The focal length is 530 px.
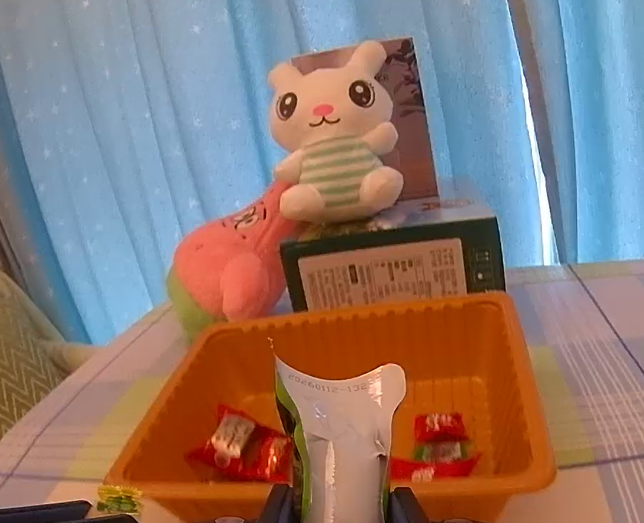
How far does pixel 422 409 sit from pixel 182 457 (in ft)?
0.615

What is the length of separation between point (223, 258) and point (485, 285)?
28.5 centimetres

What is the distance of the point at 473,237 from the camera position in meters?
0.462

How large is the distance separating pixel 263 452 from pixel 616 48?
693mm

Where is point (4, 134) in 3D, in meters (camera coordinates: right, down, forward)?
(-0.855, -0.389, 1.254)

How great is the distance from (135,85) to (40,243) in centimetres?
60.7

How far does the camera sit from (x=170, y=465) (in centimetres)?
34.7

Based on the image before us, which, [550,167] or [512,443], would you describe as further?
[550,167]

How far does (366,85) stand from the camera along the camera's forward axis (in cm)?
49.8

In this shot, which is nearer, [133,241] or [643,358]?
[643,358]

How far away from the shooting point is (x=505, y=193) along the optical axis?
2.269 ft

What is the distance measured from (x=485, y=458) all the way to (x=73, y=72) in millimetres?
1177

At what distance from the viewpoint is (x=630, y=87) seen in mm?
638

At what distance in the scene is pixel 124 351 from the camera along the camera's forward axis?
668 mm

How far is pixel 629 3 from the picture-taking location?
0.590 metres

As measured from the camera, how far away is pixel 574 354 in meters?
0.443

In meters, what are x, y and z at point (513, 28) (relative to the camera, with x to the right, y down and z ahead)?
(0.241, -0.316, 0.622)

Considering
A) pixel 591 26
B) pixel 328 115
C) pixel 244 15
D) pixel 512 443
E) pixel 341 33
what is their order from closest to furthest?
pixel 512 443 → pixel 328 115 → pixel 591 26 → pixel 341 33 → pixel 244 15

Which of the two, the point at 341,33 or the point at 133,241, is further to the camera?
the point at 133,241

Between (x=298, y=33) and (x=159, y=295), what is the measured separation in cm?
67.5

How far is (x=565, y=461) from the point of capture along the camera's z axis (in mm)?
317

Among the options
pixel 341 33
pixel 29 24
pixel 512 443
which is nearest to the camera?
pixel 512 443

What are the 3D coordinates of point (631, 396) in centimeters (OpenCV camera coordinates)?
(24.6, 9.7, 36.3)
